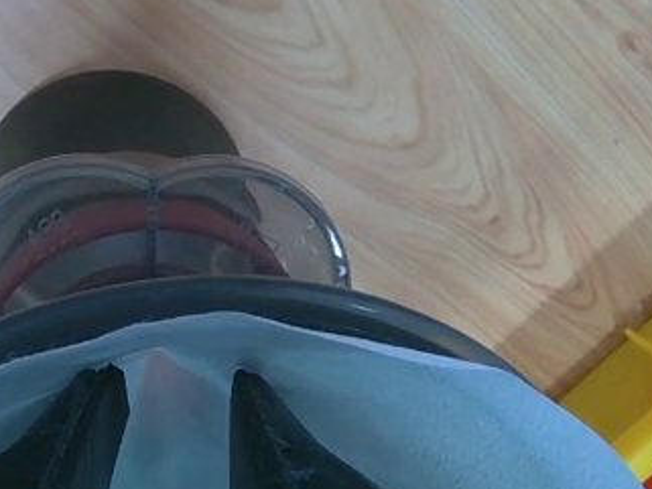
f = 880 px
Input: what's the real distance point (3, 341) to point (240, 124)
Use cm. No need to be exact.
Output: 17
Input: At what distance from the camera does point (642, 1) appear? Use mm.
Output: 319
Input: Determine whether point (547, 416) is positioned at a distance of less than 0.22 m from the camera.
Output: Yes.
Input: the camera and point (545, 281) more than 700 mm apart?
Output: No.
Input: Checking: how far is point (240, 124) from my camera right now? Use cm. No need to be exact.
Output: 29
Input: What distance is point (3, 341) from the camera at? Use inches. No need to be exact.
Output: 5
